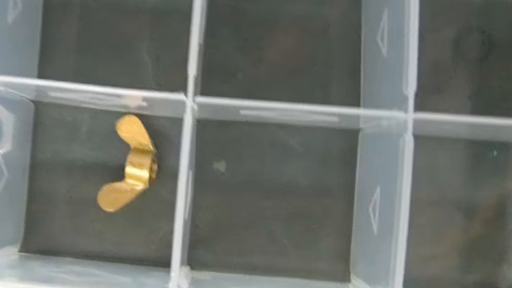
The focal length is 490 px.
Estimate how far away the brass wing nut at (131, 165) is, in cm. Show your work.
Real size ≈ 3.4 cm
Edge pixels: (120, 208), (142, 125)
Size in pixels = √((142 − 120)² + (208 − 125)²) = 86 px
Distance from the camera = focal length × real size ÷ size in pixels = 490 × 3.4 ÷ 86 = 19.4 cm
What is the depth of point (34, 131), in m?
0.215
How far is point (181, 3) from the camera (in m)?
0.215
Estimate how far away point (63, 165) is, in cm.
21.4
